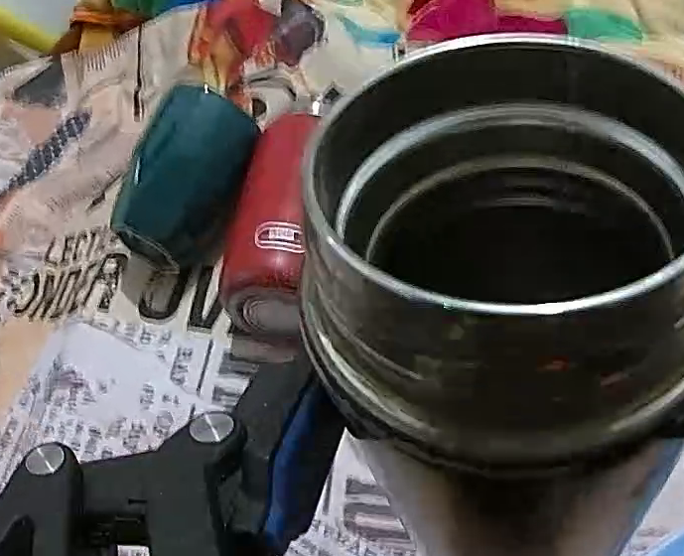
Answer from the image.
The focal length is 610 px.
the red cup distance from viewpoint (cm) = 27.2
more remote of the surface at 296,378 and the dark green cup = dark green cup
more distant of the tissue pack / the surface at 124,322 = Not in this picture
